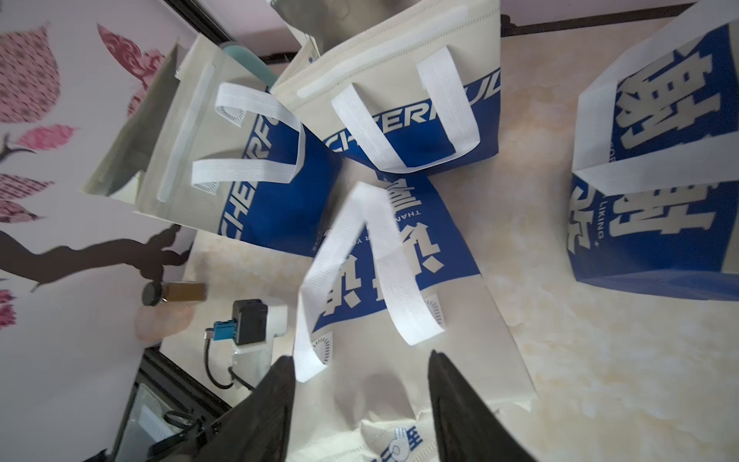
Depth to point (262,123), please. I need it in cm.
33.7 cm
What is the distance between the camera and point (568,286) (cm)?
32.7 cm
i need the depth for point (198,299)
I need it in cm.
56.4 cm
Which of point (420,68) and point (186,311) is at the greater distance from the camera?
point (186,311)
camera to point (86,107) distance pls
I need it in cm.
47.5 cm
